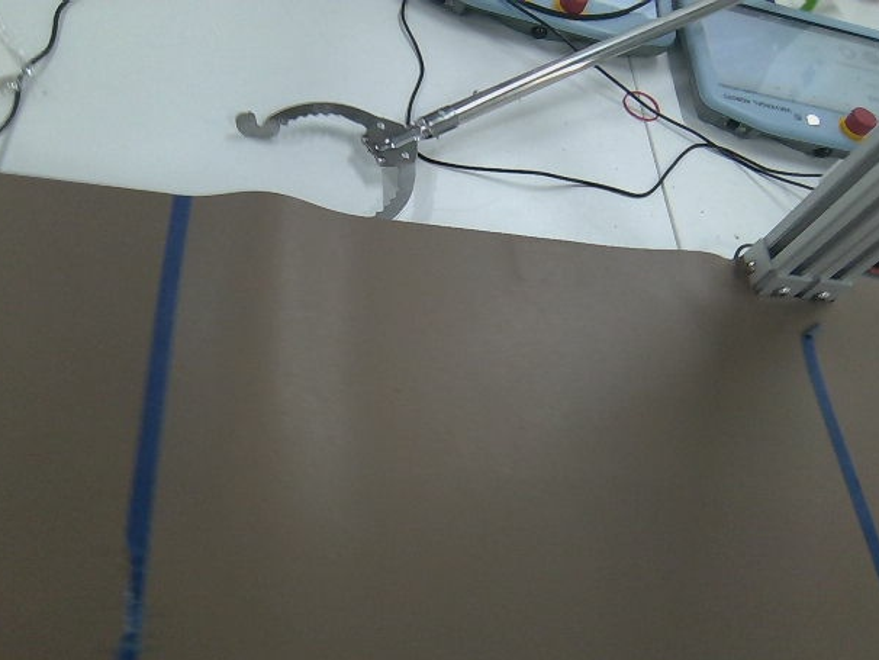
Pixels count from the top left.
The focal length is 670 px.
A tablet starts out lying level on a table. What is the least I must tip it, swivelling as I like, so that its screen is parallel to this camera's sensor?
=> about 32 degrees
